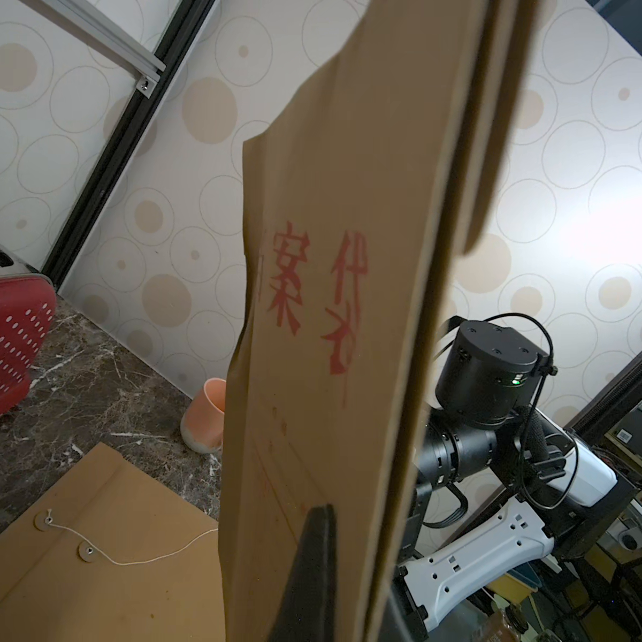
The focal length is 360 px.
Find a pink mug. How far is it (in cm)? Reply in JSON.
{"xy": [205, 415], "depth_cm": 59.0}
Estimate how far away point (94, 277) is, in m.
0.747
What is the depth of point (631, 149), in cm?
62.6
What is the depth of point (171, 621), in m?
0.402
